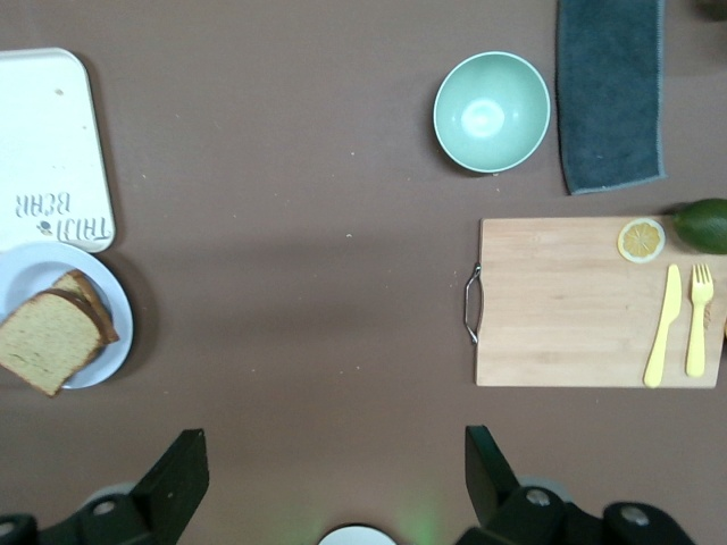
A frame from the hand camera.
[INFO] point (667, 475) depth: 64.4 centimeters.
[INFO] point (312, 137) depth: 57.7 centimeters.
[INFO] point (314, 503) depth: 69.4 centimeters.
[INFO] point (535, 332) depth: 60.4 centimeters.
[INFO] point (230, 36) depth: 55.6 centimeters.
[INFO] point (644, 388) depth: 61.8 centimeters.
